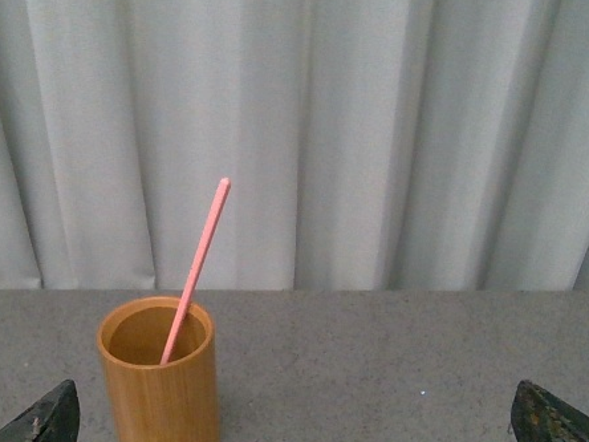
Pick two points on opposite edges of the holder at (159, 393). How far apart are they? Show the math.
Real size ≈ 7.5 cm
Opposite edges: (109, 398), (217, 391)
Size in the image = √((217 - 109)² + (398 - 391)²) = 108 px
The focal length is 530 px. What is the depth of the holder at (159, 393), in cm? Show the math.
Depth = focal length · real size / size in the image = 530 · 7.5 / 108 = 36.8 cm
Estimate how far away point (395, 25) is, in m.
0.500
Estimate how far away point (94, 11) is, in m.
0.483
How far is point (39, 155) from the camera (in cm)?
58.2
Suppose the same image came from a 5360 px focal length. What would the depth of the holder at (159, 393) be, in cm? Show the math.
Depth = focal length · real size / size in the image = 5360 · 7.5 / 108 = 372.2 cm
